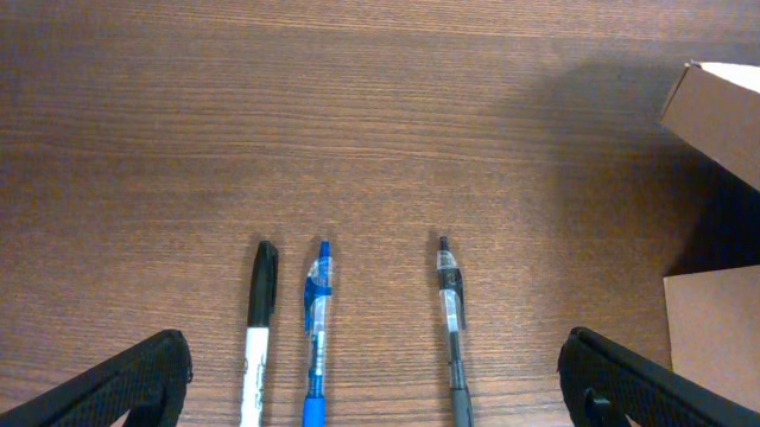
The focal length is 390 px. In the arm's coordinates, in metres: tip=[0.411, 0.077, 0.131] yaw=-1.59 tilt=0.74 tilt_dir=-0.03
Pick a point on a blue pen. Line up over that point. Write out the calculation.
Blue pen: pixel (317, 291)
Going straight down, the gripper lands at: (374, 336)
Offset right in the picture ≈ -0.034 m
Offset up in the picture ≈ 0.025 m
Picture right, in the arm's axes = (cos(yaw), sin(yaw)) = (cos(-1.59), sin(-1.59)) = (-0.019, -1.000)
Picture up, in the arm's axes = (-sin(yaw), cos(yaw)) = (1.000, -0.019)
Move = offset right · picture right + offset up · picture up = -0.034 · (-0.019, -1.000) + 0.025 · (1.000, -0.019) = (0.026, 0.034) m
New position = tip + move = (0.411, 0.077) + (0.026, 0.034) = (0.437, 0.111) m
Distance to move = √(0.026² + 0.034²) = 0.043 m
Already lined up (within 0.02 m)? 0.043 ≥ 0.02, so no
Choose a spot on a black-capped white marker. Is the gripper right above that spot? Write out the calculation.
Black-capped white marker: pixel (263, 295)
Going straight down, the gripper lands at: (374, 336)
Offset right in the picture ≈ -0.065 m
Offset up in the picture ≈ 0.022 m
Picture right, in the arm's axes = (cos(yaw), sin(yaw)) = (cos(-1.59), sin(-1.59)) = (-0.019, -1.000)
Picture up, in the arm's axes = (-sin(yaw), cos(yaw)) = (1.000, -0.019)
Move = offset right · picture right + offset up · picture up = -0.065 · (-0.019, -1.000) + 0.022 · (1.000, -0.019) = (0.023, 0.065) m
New position = tip + move = (0.411, 0.077) + (0.023, 0.065) = (0.434, 0.142) m
Distance to move = √(0.023² + 0.065²) = 0.069 m
Lined up (within 0.02 m)? 0.069 ≥ 0.02, so no
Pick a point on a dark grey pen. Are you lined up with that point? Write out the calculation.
Dark grey pen: pixel (449, 276)
Going straight down, the gripper lands at: (374, 336)
Offset right in the picture ≈ 0.043 m
Offset up in the picture ≈ 0.035 m
Picture right, in the arm's axes = (cos(yaw), sin(yaw)) = (cos(-1.59), sin(-1.59)) = (-0.019, -1.000)
Picture up, in the arm's axes = (-sin(yaw), cos(yaw)) = (1.000, -0.019)
Move = offset right · picture right + offset up · picture up = 0.043 · (-0.019, -1.000) + 0.035 · (1.000, -0.019) = (0.034, -0.044) m
New position = tip + move = (0.411, 0.077) + (0.034, -0.044) = (0.445, 0.033) m
Distance to move = √(0.034² + (-0.044)²) = 0.056 m
Lined up (within 0.02 m)? 0.056 ≥ 0.02, so no
